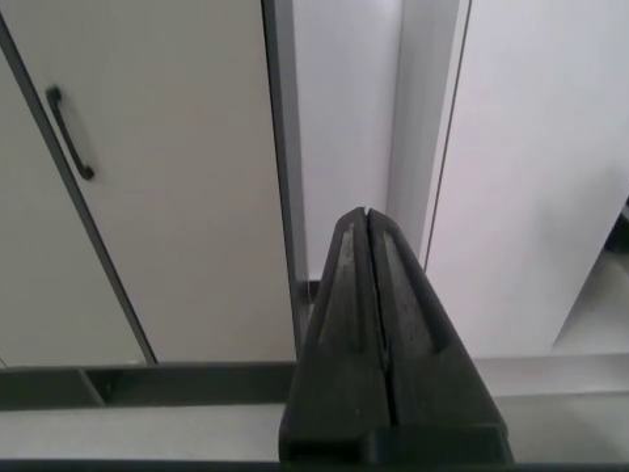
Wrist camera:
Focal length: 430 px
The camera depth at the surface at (153,387) is 79.6 centimeters.
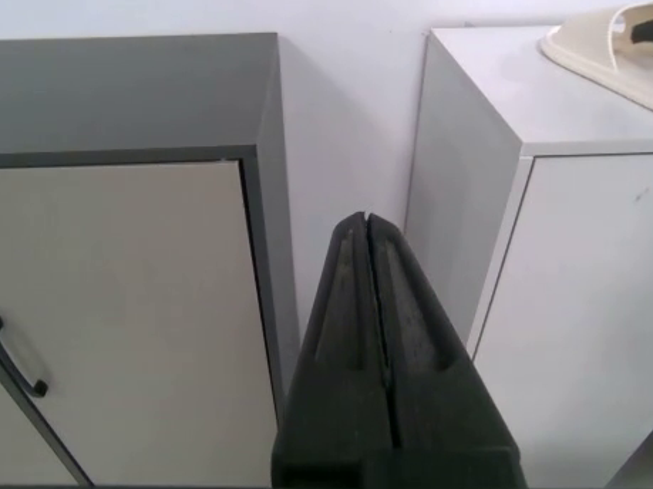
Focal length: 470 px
The camera depth at the surface at (107,169) is 28.5 centimeters.
